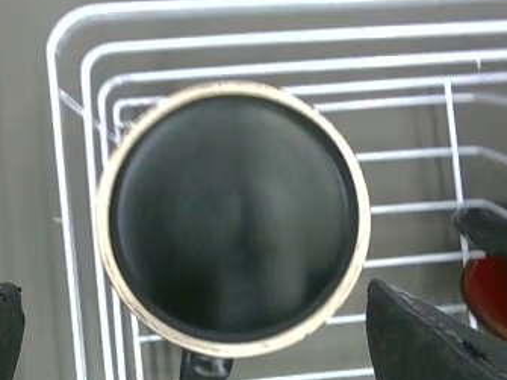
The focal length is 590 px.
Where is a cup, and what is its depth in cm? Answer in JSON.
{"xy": [233, 221], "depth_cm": 21.9}
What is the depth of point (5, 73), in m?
0.353
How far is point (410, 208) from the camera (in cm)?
35.8
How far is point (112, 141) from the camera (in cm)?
35.2
